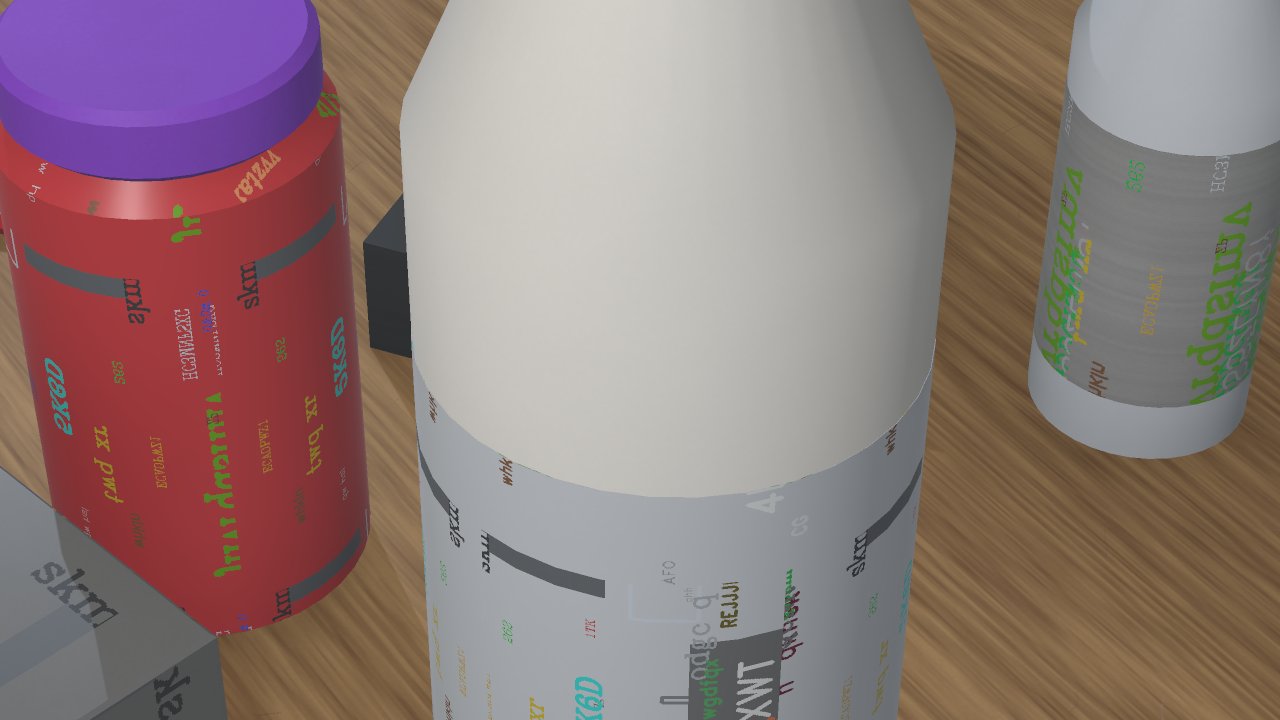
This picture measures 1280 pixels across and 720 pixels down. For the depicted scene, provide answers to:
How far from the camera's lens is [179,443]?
19.82 inches

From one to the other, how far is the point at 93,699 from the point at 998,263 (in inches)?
11.30

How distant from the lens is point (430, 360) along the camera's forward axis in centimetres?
36.8

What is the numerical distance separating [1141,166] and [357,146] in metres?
0.224

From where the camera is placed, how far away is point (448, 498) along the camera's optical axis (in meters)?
0.380

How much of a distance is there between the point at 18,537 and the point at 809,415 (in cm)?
17.4

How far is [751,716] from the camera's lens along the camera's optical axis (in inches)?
15.17

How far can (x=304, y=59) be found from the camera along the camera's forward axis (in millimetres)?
477

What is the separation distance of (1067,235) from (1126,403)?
41mm

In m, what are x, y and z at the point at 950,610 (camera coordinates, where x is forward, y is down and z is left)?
(0.552, 0.052, -0.065)

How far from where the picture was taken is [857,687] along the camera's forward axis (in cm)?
39.7

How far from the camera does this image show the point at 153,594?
1.487 feet

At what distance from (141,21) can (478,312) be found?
0.161m

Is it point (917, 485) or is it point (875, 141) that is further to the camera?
point (917, 485)

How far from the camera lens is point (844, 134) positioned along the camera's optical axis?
335mm

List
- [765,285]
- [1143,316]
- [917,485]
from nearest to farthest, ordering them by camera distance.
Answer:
1. [765,285]
2. [917,485]
3. [1143,316]

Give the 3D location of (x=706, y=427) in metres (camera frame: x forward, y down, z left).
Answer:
(0.348, 0.009, -0.009)

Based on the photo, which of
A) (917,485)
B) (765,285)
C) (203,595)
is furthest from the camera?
(203,595)

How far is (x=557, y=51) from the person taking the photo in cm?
32.9

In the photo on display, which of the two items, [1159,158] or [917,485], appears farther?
[1159,158]

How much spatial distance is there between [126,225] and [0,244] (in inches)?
7.42

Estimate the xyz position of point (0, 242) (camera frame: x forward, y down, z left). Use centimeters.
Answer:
(64.9, -2.9, 15.7)
